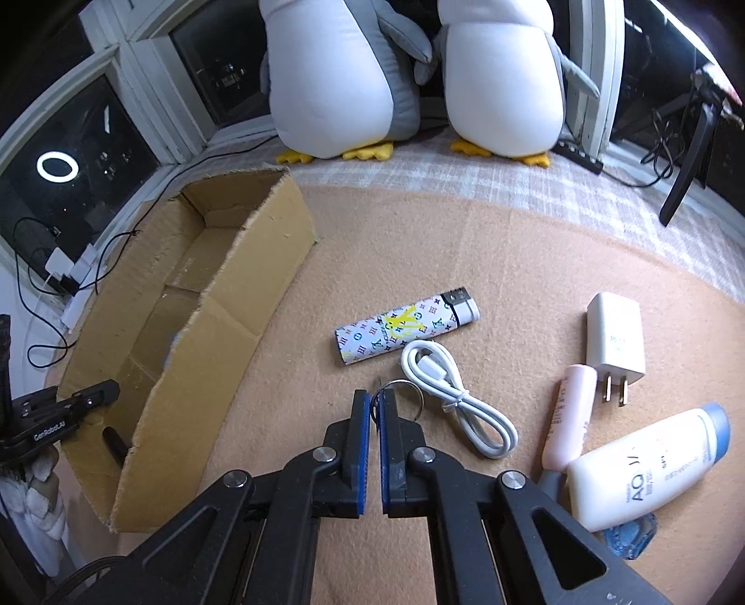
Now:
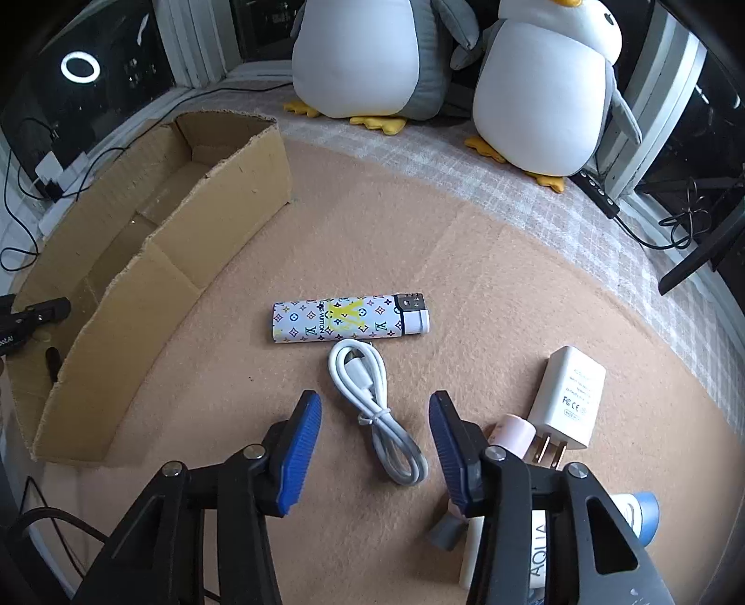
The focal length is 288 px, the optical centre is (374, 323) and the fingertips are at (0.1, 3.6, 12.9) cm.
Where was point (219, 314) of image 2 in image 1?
[281, 355]
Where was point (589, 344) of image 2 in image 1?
[616, 289]
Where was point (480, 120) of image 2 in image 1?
[457, 124]
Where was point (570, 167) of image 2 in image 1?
[549, 141]
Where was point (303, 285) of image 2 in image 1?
[355, 309]
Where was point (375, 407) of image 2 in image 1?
[455, 391]
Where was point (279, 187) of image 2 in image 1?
[304, 229]
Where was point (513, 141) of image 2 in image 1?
[493, 133]
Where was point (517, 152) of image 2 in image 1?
[499, 142]
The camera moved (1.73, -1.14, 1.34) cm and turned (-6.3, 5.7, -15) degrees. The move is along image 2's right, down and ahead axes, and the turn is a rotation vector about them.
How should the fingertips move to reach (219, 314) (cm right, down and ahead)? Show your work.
Match in image 1: (281, 355)
Lens distortion: too large to triangulate
Estimated depth ≈ 15.6 cm
Right of the camera ≈ -9.4 cm
Down from the camera ≈ -0.5 cm
Offset = (right, down, depth) - fingertips = (-9.4, -0.5, 15.6) - (0.1, 3.6, 12.9) = (-9.5, -4.1, 2.7) cm
Between the fingers? no
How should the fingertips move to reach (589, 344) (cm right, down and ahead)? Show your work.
Match in image 1: (616, 289)
Lens distortion: too large to triangulate
Estimated depth ≈ 15.1 cm
Right of the camera ≈ 14.2 cm
Down from the camera ≈ 1.4 cm
Offset = (right, down, depth) - fingertips = (14.2, 1.4, 15.1) - (0.1, 3.6, 12.9) = (14.1, -2.2, 2.2) cm
Between the fingers? no
